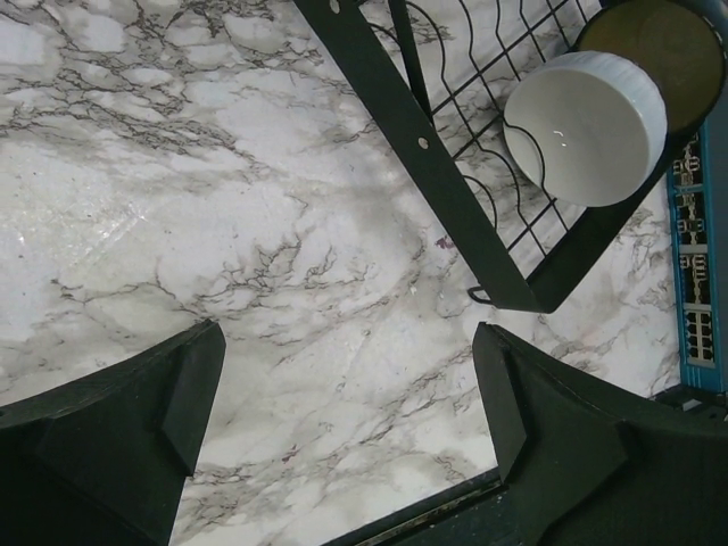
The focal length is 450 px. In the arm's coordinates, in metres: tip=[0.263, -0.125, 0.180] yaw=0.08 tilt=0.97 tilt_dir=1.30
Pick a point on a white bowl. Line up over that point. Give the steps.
White bowl: pixel (589, 107)
Where the gripper would land: (244, 309)
Gap right in the picture ≈ 0.212 m
Gap up in the picture ≈ 0.139 m
Picture right, in the arm's axes = (cos(yaw), sin(yaw)) = (cos(0.08), sin(0.08)) = (0.997, 0.080)
Picture up, in the arm's axes = (-sin(yaw), cos(yaw)) = (-0.080, 0.997)
Move = gap right × picture right + gap up × picture up = 0.212 × (0.997, 0.080) + 0.139 × (-0.080, 0.997) = (0.200, 0.156) m
Target = tip + move = (0.263, -0.125) + (0.200, 0.156) = (0.463, 0.031) m
Distance to move = √(0.200² + 0.156²) = 0.254 m
Lined up before moving (within 0.02 m)? 0.254 ≥ 0.02, so no
